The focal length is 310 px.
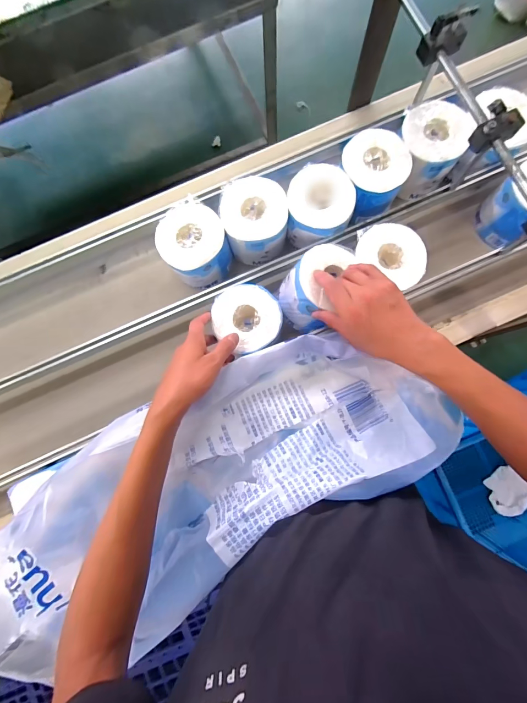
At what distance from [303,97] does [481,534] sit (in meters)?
2.737

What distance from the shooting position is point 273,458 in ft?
1.362

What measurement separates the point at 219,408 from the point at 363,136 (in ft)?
1.669

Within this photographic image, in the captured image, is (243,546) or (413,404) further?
(413,404)

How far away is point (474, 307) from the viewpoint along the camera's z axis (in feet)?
1.963

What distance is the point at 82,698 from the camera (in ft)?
0.811

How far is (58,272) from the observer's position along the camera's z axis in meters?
0.634

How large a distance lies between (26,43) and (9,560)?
1163 mm

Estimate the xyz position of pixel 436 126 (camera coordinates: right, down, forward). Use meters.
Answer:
(0.294, -0.381, 0.529)

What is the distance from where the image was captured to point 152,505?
366mm

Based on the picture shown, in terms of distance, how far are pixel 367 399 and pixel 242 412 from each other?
182 millimetres

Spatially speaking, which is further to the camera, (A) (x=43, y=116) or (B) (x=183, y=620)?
(A) (x=43, y=116)

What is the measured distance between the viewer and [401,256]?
0.497m

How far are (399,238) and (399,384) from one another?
0.235 meters

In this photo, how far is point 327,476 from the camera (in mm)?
376

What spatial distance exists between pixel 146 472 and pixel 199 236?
370 mm

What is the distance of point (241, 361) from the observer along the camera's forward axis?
1.463 feet

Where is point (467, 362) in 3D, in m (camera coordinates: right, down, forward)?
(0.239, 0.013, 0.365)

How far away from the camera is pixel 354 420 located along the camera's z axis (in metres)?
0.442

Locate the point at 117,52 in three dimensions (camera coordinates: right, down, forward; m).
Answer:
(-0.435, -0.890, 0.928)

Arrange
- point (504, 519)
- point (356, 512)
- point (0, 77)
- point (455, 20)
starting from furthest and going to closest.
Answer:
1. point (504, 519)
2. point (0, 77)
3. point (455, 20)
4. point (356, 512)

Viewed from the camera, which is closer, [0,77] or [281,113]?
[0,77]

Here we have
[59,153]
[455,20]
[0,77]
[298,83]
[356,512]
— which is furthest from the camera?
[298,83]
